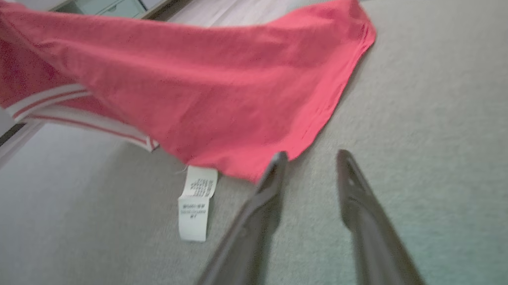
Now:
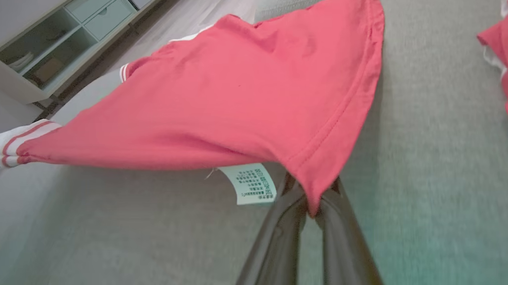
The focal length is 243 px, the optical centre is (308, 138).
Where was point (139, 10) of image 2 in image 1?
[148, 10]
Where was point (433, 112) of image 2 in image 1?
[494, 63]
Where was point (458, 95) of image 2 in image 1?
out of view
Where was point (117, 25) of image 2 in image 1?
hidden
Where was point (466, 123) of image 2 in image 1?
out of view
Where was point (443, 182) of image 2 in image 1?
out of view
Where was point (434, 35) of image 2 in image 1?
[481, 15]
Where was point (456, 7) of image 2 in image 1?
out of view
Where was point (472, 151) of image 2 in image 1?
out of view
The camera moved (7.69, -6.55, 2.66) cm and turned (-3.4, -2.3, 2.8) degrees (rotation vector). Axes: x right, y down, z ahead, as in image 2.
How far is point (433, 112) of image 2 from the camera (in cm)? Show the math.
In image 1: (494, 63)
Lens distortion: small
With the camera's turn undone = (494, 63) rotated by (3.4, 2.3, -2.8) degrees = (510, 34)
Disparity in y = 34 - 112 = -78 px
Pixels from centre = 34 - 138 = -104 px
Depth = (focal length * move down - pixels from centre * move ahead) / disparity = (243 * (-6.55) - (-104) * 2.66) / (-78) = (-1591.65 - (-276.64)) / (-78) = -1315.01 / (-78) = 16.9 cm
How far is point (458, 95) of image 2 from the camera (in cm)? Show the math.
In image 1: out of view, so can't triangulate
Estimated depth ≈ 16.5 cm
